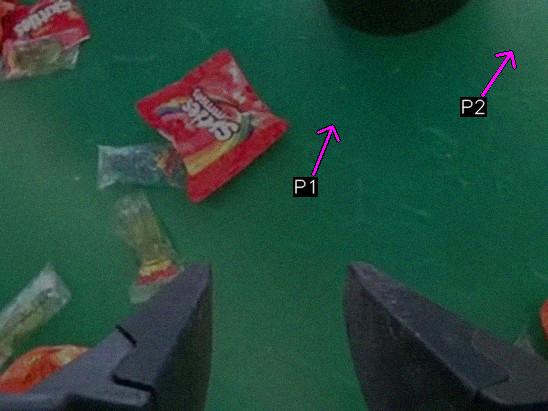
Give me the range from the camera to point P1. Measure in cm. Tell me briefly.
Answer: The depth of point P1 is 33.1 centimeters.
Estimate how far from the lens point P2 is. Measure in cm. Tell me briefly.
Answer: Measured from the camera, point P2 is 31.8 centimeters away.
